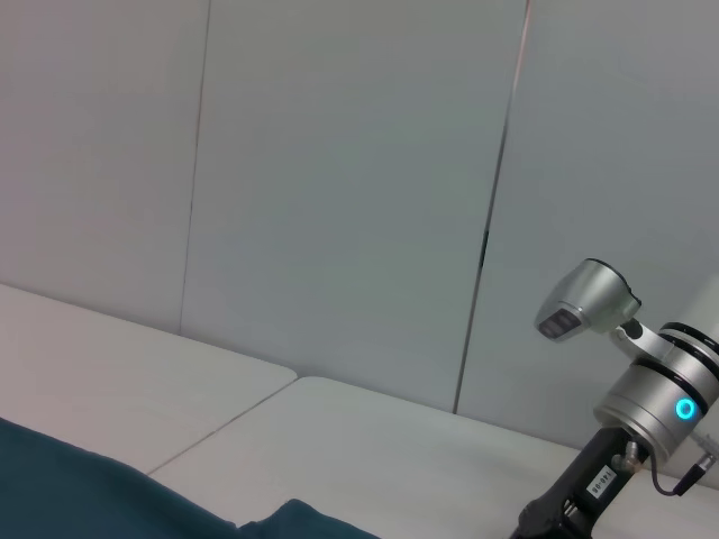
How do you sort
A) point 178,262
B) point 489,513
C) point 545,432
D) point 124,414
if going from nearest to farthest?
1. point 489,513
2. point 124,414
3. point 545,432
4. point 178,262

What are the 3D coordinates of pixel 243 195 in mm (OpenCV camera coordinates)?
(-138, -99, 868)

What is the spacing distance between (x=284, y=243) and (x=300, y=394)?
0.192 metres

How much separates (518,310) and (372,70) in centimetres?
31.9

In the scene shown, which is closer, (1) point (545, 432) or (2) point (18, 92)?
(1) point (545, 432)

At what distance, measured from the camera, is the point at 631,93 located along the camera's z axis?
2.275ft

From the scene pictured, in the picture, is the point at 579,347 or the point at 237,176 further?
the point at 237,176

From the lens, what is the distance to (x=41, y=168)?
97.3 cm

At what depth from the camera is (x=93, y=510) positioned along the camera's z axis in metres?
0.495

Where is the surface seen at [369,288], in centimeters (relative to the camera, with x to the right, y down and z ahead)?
(2.0, 1.7, 82.3)

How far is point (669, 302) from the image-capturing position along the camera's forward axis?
70.9 cm

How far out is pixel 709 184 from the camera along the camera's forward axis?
2.234 feet

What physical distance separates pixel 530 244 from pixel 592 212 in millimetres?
71

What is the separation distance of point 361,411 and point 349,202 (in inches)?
9.66

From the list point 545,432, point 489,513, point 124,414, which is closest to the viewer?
point 489,513

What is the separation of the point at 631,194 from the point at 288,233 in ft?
1.297

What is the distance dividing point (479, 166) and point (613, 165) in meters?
0.138

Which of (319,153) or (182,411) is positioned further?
(319,153)

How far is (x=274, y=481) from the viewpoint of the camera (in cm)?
58.9

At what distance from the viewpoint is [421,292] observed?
2.629ft

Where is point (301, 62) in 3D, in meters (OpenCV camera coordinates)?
(-0.060, -0.251, 0.814)

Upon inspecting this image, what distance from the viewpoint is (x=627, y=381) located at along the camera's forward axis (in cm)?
50.5

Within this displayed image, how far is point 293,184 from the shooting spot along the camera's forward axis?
0.840 meters
